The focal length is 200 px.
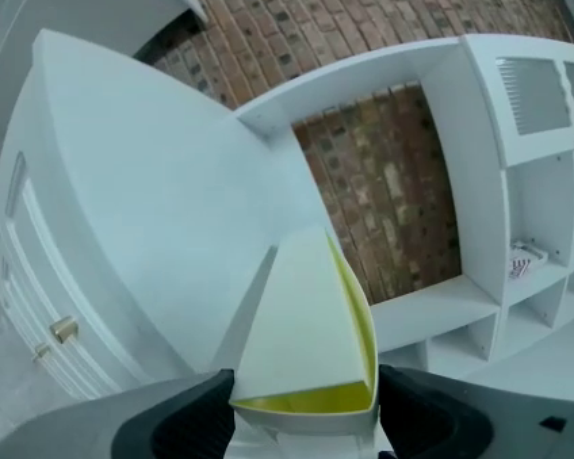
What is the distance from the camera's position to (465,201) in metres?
0.50

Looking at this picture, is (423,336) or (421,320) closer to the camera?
(423,336)

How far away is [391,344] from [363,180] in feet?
1.74

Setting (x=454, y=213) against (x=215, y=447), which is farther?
(x=454, y=213)

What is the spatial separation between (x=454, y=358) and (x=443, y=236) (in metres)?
0.47

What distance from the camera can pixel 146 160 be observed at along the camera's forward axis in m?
0.17

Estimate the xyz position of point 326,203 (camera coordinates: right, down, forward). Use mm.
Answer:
(138, -92, 715)

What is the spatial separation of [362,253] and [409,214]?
224 mm

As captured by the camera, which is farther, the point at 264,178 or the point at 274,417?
the point at 264,178

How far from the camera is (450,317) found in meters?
0.47

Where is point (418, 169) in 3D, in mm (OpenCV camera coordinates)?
(438, -217, 623)

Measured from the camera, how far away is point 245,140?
42.5 centimetres

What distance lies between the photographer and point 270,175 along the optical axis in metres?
0.52

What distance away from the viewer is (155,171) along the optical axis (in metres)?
0.17

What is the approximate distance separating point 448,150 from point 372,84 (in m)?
0.29

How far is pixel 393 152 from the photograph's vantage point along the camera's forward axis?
0.63 meters

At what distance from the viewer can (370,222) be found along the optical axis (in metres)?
0.70
